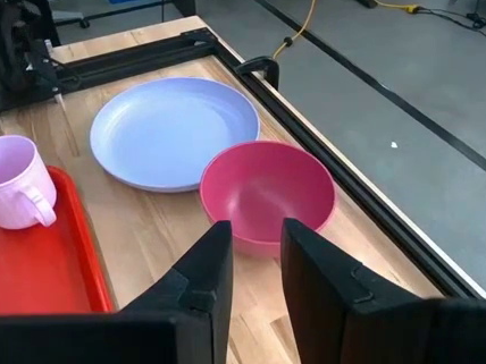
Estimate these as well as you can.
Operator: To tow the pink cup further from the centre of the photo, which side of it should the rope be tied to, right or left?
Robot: left
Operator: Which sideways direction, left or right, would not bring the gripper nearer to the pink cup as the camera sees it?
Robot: right
